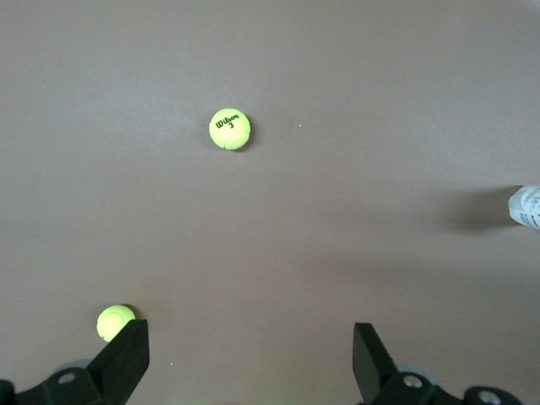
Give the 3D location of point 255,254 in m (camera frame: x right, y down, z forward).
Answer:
(-0.027, 0.099, 0.662)

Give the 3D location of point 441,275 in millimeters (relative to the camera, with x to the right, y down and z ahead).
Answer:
(328, 139, 655)

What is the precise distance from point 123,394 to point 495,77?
2.367 feet

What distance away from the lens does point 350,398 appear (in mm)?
693

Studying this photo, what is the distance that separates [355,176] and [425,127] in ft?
0.497

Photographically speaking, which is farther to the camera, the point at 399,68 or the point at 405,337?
the point at 405,337

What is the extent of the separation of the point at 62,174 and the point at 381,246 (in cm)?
61.5

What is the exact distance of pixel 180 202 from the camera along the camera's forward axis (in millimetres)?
655

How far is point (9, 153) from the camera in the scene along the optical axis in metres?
0.653

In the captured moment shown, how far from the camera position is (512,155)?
624 millimetres

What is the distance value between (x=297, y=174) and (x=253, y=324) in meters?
0.306

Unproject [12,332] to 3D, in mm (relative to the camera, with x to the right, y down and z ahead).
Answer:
(-523, 264, 700)

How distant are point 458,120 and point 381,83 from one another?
0.507 ft

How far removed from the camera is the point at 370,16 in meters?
0.602

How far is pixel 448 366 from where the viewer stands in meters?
0.677

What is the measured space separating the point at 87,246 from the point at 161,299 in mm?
175

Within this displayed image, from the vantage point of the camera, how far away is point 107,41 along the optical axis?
2.041ft

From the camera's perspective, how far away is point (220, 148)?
0.640 m

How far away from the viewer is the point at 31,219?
0.668 meters
